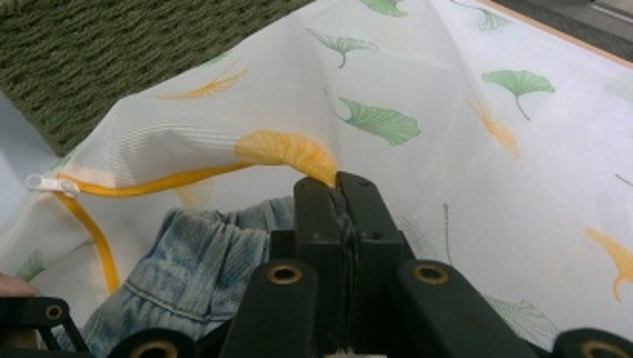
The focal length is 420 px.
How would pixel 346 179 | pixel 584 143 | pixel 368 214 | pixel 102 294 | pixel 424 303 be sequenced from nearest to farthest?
pixel 424 303 → pixel 368 214 → pixel 346 179 → pixel 102 294 → pixel 584 143

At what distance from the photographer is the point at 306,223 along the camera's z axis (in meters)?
0.088

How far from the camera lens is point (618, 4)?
1388 millimetres

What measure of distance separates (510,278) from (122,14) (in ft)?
0.990

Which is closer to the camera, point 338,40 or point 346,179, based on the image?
point 346,179

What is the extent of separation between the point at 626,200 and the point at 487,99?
0.116 metres

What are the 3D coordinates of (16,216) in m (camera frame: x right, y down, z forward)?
(-0.204, 0.025, 0.269)

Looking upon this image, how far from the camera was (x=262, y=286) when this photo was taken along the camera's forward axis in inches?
2.67

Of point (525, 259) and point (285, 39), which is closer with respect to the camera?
point (525, 259)

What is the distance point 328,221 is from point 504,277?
0.654 ft

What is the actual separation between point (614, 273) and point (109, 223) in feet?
1.016

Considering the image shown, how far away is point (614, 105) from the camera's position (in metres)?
0.326

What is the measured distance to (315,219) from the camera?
9.0 cm

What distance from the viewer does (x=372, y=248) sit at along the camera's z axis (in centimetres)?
8.0

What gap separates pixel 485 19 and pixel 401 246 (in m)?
0.371

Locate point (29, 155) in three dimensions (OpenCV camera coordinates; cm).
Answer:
(-22.3, -1.9, 31.0)

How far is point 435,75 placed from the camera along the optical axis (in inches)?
13.72

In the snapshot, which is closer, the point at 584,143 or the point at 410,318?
the point at 410,318

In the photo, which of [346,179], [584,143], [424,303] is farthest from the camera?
[584,143]

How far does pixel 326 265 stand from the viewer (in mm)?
81

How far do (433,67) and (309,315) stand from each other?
12.94 inches

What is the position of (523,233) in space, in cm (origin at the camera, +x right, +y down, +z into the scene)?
(13.0, 3.4, 26.5)

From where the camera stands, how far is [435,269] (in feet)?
0.243
